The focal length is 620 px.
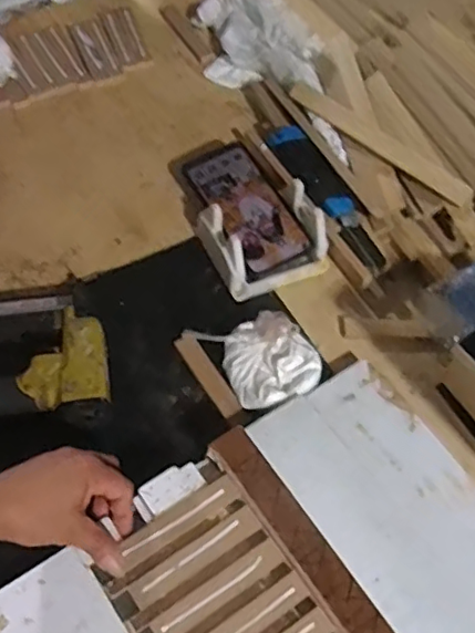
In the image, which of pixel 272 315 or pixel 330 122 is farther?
pixel 330 122

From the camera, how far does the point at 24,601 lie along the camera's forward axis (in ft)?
1.50

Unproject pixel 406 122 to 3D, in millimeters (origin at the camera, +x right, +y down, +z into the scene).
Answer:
(184, -209, 706)

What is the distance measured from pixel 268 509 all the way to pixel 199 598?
0.279ft

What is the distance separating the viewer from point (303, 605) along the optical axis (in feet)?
1.50

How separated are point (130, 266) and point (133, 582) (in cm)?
32.1

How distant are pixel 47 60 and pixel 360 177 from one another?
41.0cm

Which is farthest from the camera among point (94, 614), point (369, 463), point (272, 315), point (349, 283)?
point (349, 283)

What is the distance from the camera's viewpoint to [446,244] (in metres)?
0.68

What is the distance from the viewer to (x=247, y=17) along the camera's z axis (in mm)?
801

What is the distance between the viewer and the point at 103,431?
0.56 metres

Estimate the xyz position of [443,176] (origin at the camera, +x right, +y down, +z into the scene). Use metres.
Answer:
(0.215, -0.144, 0.674)

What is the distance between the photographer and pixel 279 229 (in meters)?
0.65

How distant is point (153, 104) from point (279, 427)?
45.0 cm

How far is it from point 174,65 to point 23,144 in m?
0.22

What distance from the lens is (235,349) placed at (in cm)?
59.4

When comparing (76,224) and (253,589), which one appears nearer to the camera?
(253,589)

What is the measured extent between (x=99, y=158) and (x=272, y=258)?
246mm

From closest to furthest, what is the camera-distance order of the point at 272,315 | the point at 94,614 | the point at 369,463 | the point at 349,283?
the point at 94,614
the point at 369,463
the point at 272,315
the point at 349,283

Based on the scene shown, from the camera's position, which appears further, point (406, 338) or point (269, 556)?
point (406, 338)

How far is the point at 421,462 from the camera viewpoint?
0.55 metres

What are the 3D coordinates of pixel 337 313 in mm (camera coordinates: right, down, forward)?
(102, -2, 646)

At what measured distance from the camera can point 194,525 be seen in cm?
48.2
